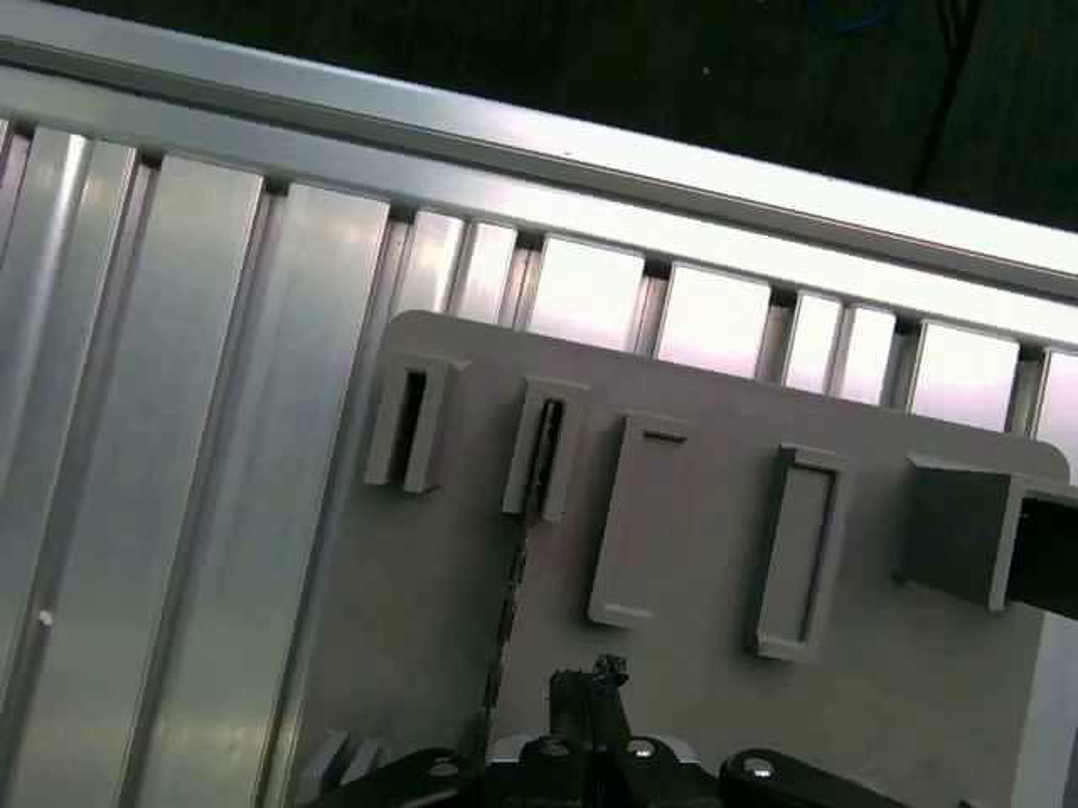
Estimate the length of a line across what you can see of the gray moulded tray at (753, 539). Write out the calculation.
Physical size ≈ 20.6 cm
Edge pixels: (346, 523), (1033, 665)
Size in the image = √((1033 − 346)² + (665 − 523)²) = 702 px
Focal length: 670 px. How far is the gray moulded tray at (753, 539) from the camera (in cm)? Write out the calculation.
Depth = focal length × physical size ÷ size in the image = 670 × 20.6 ÷ 702 = 19.7 cm
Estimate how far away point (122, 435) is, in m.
0.196
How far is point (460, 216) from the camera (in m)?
0.202
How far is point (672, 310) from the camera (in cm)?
20.1
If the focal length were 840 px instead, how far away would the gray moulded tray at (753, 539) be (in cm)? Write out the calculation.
Depth = focal length × physical size ÷ size in the image = 840 × 20.6 ÷ 702 = 24.6 cm
